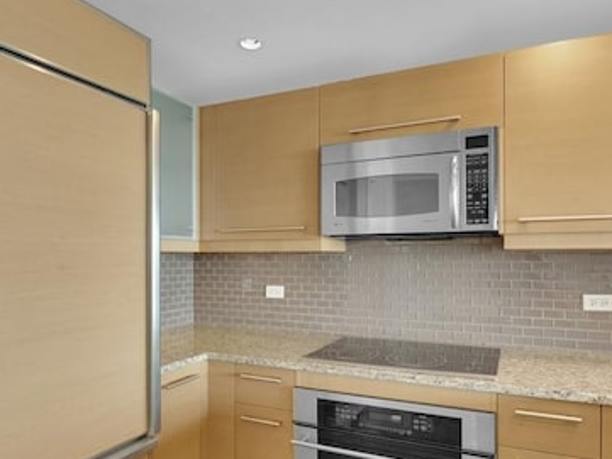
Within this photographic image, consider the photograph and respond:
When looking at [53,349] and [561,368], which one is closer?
[53,349]

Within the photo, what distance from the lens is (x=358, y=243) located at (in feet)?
7.86

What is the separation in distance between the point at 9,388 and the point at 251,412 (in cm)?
104

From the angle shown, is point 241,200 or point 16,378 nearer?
point 16,378

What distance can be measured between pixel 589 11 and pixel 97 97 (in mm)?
1753

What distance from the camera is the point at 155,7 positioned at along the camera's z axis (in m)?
1.66

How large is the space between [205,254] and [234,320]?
0.48m

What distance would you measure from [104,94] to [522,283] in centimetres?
188

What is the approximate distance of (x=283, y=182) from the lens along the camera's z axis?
2.24 m

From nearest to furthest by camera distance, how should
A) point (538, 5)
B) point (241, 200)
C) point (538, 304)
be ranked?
1. point (538, 5)
2. point (538, 304)
3. point (241, 200)

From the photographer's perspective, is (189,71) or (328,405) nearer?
(328,405)

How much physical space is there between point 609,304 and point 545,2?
1.26 meters

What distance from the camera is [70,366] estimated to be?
1.21 meters

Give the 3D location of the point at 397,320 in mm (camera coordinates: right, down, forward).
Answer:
(496, 497, 2259)

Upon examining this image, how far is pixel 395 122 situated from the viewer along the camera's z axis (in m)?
1.98

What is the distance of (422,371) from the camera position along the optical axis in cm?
159

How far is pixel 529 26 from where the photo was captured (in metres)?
1.76

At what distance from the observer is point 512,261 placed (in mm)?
2027

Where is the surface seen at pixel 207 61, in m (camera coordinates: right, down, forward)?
(-0.44, -0.76, 2.07)

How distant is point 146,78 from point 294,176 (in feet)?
2.86

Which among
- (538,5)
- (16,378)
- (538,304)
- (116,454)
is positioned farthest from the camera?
(538,304)

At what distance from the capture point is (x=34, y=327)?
1.13 metres

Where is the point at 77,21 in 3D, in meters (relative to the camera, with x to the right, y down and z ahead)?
(-0.64, -0.58, 1.31)
